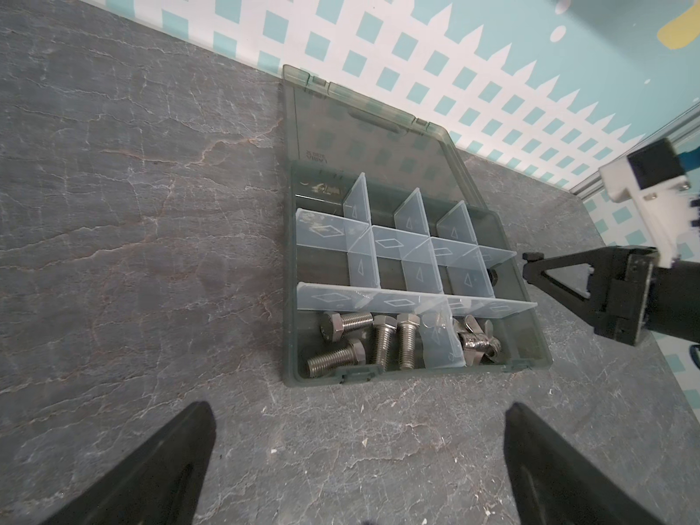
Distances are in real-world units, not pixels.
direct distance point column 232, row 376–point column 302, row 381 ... 2.6 in
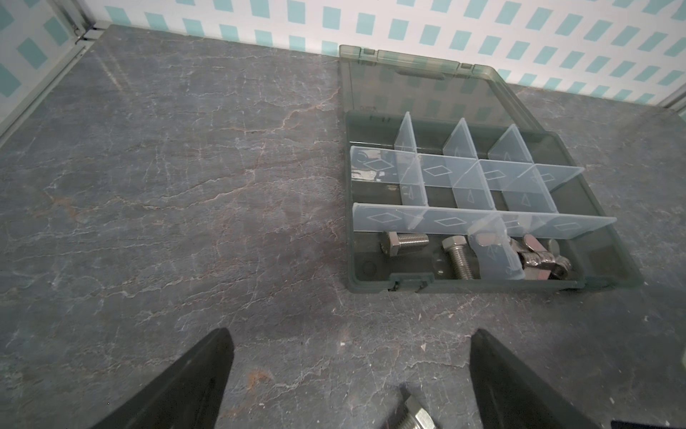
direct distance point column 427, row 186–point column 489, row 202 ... 3.1 in
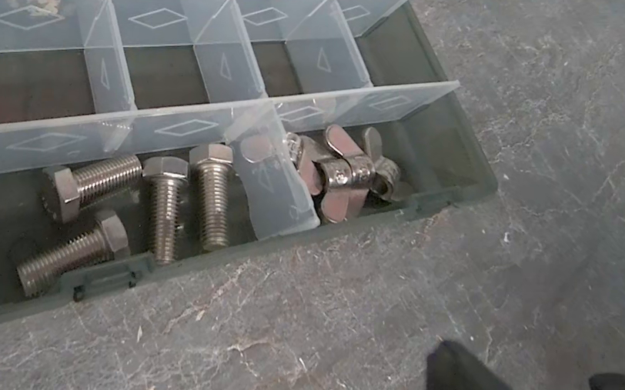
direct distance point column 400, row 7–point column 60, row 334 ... 11.5 in
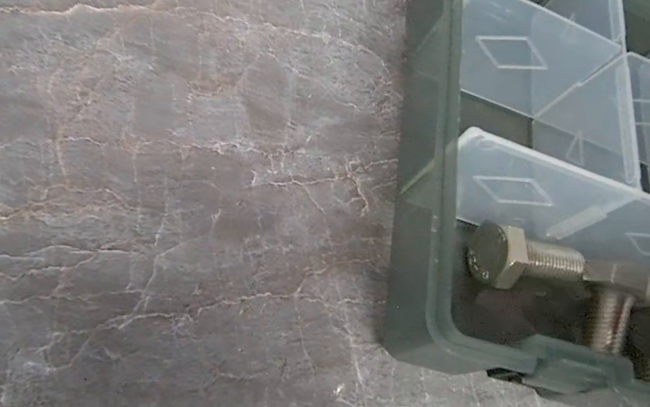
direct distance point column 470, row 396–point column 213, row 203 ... 4.8 in
